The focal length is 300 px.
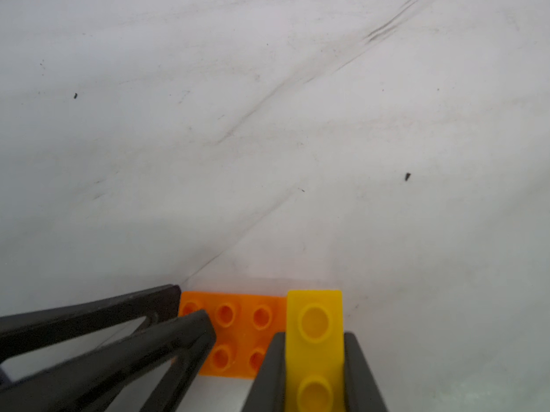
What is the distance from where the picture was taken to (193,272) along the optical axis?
0.158 meters

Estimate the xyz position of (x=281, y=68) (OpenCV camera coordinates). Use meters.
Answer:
(0.005, -0.077, 0.173)

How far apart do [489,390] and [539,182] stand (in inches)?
3.70

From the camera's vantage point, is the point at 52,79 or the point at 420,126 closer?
the point at 420,126

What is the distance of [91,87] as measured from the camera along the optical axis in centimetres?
19.7

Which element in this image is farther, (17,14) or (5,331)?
(17,14)

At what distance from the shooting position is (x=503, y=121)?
0.140 m

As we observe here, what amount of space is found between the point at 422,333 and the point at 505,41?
0.157m

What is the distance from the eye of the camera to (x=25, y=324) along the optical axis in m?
0.111

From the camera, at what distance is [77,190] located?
0.182 m

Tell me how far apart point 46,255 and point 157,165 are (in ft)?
0.235

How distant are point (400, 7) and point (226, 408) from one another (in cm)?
22.2

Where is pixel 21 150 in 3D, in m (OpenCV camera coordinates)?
(-0.149, -0.032, 0.196)

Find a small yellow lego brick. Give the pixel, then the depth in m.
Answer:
(314,323), 0.083 m

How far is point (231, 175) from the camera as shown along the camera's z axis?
0.542 feet

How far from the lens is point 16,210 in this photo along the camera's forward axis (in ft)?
0.615

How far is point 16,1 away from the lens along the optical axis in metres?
0.229

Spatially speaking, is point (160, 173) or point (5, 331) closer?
point (5, 331)
